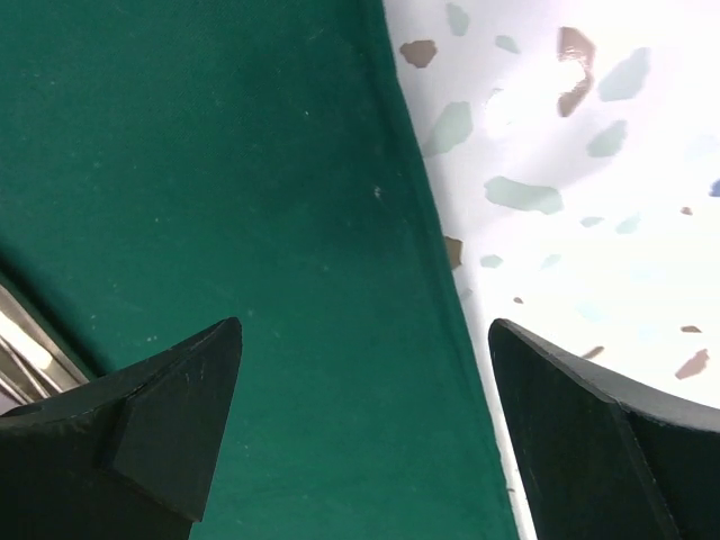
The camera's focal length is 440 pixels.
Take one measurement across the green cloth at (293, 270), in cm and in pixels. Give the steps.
Real size ≈ 19.3 cm
Edges: (14, 270), (449, 270)
Size in the image = 449 - 14 = 435 px
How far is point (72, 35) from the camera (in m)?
0.14
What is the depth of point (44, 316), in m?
0.21
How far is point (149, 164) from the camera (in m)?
0.16
